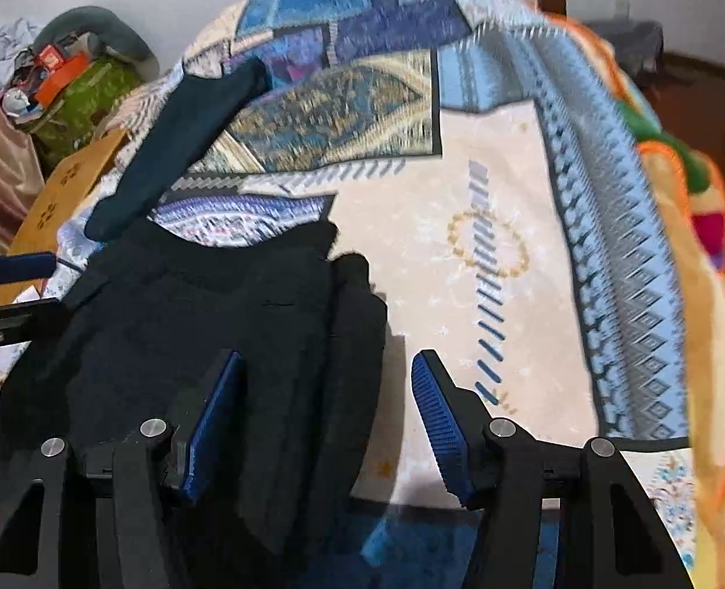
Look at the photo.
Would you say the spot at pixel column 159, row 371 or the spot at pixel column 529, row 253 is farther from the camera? the spot at pixel column 529, row 253
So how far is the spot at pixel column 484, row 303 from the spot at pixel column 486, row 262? 0.030 meters
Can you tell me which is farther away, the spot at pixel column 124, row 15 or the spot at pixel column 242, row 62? the spot at pixel column 124, row 15
